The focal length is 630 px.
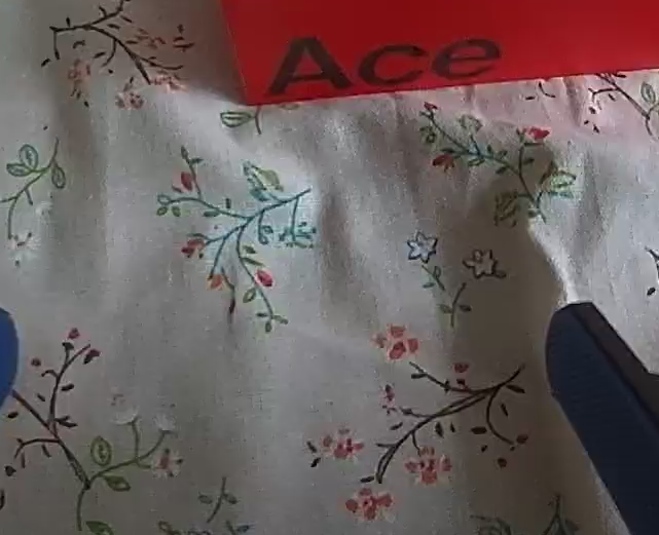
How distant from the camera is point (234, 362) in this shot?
6.67 inches

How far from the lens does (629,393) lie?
8.8 centimetres

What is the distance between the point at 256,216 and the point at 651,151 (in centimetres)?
12.3

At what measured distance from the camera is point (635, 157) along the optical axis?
174 mm

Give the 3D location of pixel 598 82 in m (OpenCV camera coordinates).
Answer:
(0.092, -0.058, 0.194)

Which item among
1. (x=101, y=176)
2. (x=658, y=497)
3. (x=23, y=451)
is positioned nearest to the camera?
(x=658, y=497)

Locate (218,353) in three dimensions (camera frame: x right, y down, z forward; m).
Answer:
(-0.030, 0.024, 0.170)

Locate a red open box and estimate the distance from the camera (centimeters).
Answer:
(467, 45), 17.1 centimeters

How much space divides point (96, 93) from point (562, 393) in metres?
0.15

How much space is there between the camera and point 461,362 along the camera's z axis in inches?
6.79

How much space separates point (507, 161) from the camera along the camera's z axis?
0.582 feet

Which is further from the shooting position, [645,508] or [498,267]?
[498,267]

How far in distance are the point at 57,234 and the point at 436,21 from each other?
4.96 inches

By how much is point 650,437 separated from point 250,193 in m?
0.13

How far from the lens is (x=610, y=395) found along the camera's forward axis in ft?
0.30

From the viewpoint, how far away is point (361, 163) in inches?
7.32

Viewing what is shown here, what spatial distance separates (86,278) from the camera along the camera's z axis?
175 mm
